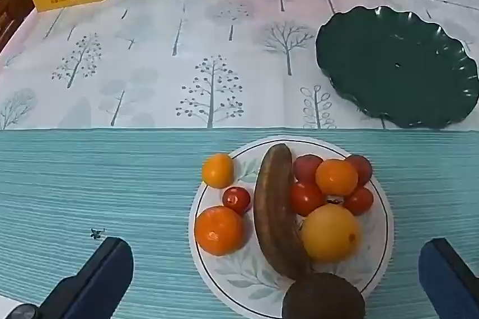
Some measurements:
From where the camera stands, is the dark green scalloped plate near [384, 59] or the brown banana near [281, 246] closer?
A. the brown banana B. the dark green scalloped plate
A. the brown banana
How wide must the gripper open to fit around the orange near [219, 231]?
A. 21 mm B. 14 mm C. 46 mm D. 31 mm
C. 46 mm
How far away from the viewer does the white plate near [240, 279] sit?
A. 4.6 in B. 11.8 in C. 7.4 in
B. 11.8 in
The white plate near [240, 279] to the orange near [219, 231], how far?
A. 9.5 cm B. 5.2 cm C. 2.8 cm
B. 5.2 cm
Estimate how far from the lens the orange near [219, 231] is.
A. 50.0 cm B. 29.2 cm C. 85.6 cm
B. 29.2 cm
